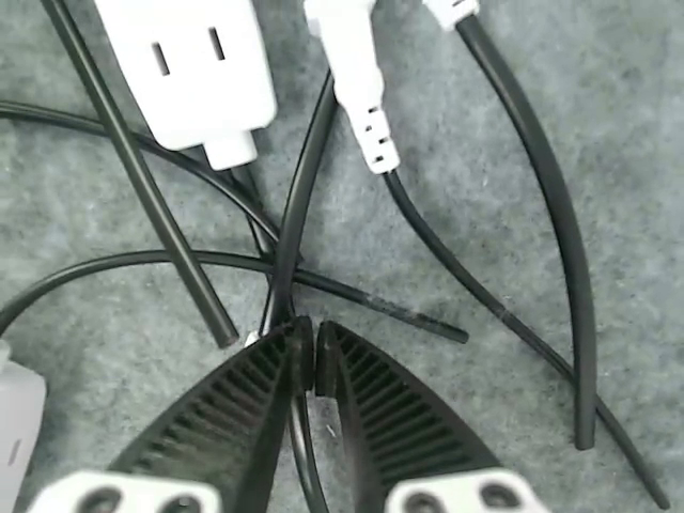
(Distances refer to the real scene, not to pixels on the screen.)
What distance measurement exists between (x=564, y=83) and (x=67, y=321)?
14.5 centimetres

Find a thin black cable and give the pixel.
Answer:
(290, 236)

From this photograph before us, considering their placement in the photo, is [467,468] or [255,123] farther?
[255,123]

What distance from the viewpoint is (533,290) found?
0.440 feet

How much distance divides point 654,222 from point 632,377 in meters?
0.045

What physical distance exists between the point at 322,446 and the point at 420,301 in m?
0.050

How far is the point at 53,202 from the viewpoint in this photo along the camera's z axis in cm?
12.3

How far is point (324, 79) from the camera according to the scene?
12.2cm

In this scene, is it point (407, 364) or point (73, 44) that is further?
point (407, 364)

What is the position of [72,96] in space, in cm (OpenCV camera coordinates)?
(-6.9, -4.0, 12.0)

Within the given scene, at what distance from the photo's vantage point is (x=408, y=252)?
130mm

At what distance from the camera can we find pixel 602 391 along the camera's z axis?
140mm

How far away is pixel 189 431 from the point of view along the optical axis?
0.285 feet

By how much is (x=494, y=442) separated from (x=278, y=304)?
7.5 cm

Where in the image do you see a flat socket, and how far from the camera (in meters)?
[198, 70], 0.102 meters

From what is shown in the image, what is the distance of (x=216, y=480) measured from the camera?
77 mm

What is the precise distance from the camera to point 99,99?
109 millimetres

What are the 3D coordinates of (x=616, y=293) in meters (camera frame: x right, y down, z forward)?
(0.074, 0.010, 0.136)

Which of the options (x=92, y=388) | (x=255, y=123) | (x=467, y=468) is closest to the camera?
(x=467, y=468)
